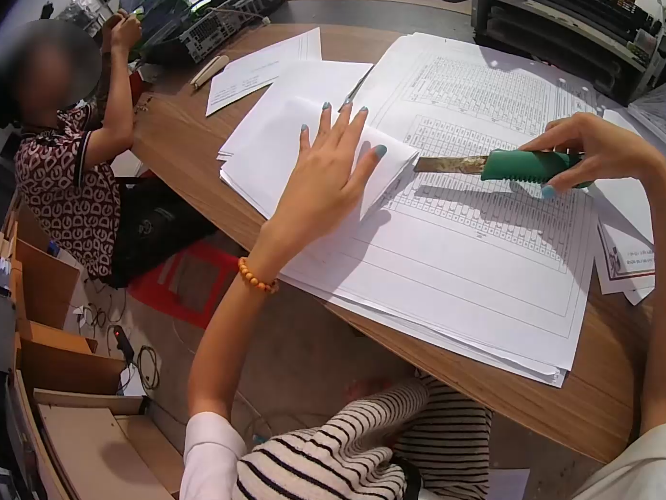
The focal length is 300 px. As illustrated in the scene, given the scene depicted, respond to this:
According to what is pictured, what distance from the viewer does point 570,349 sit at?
18.4cm

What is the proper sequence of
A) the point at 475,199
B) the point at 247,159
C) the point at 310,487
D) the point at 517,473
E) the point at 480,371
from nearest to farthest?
the point at 310,487
the point at 480,371
the point at 475,199
the point at 247,159
the point at 517,473

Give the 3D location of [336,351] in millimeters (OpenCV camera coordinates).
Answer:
(6, 352, 993)

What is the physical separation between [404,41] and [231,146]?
0.314 meters

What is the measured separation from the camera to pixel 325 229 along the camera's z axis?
0.244 metres

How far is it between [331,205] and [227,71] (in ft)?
1.536

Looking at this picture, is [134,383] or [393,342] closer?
[393,342]

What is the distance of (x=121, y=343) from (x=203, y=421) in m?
1.479

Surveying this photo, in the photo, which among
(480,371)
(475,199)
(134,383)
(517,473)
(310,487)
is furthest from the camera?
(134,383)

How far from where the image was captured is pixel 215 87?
48.2 cm

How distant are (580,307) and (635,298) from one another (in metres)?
0.076

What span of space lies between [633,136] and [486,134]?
6.65 inches

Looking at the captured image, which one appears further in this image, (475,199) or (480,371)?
(475,199)

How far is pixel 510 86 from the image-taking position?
29.6cm

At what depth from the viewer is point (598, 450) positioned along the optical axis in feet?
0.453

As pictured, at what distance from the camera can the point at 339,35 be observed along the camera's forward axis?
438 mm

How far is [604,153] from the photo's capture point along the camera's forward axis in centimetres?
14.8

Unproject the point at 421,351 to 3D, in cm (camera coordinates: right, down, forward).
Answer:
(7.2, 8.5, 22.9)

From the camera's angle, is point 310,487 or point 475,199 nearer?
point 310,487

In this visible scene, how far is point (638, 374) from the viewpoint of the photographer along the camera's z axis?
0.145m

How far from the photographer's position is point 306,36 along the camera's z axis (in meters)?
0.460

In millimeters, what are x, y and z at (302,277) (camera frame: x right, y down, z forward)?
(-30, 26, 284)

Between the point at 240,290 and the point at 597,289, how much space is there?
1.087ft
